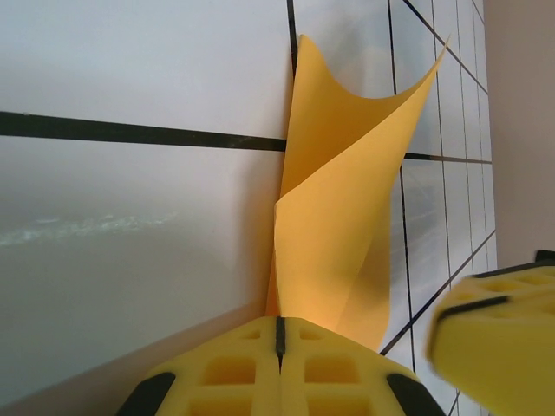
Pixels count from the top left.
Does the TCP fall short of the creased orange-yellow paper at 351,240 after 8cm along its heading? No.
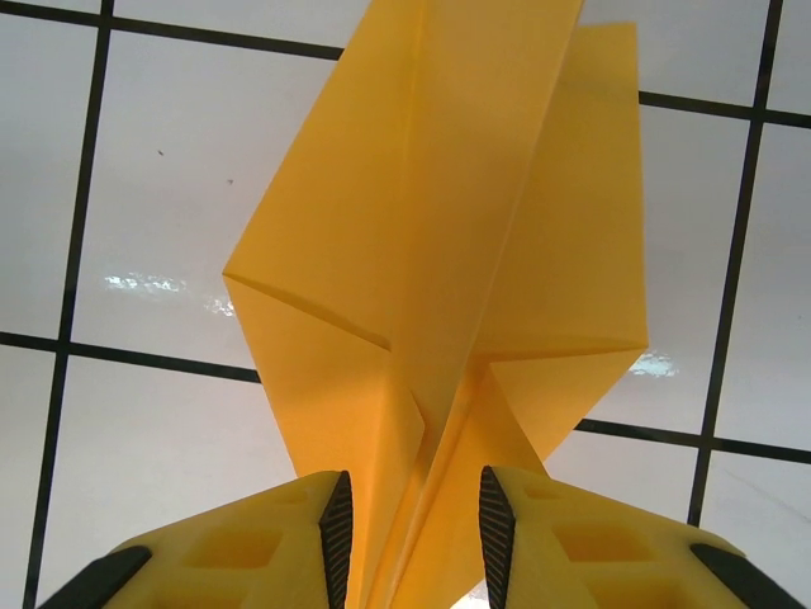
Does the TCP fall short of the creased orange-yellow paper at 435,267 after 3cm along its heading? Yes.
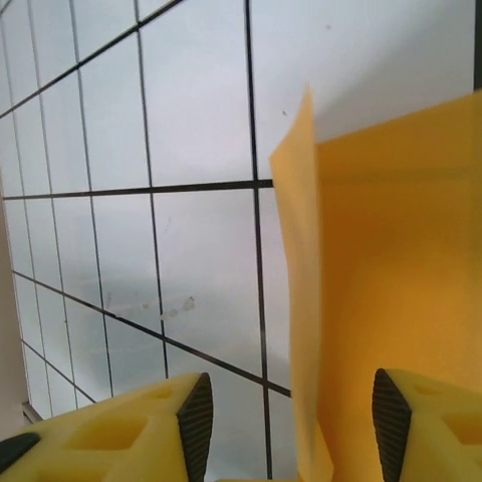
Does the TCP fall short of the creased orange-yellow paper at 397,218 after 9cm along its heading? No.
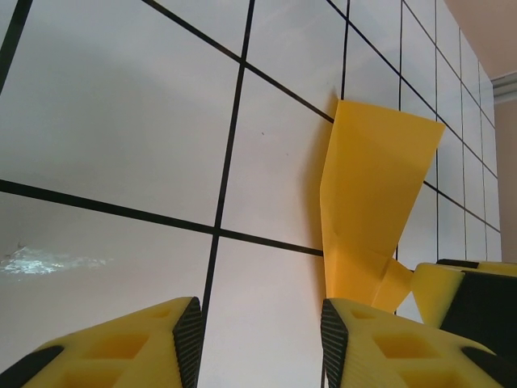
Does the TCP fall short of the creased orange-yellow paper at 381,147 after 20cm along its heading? No.
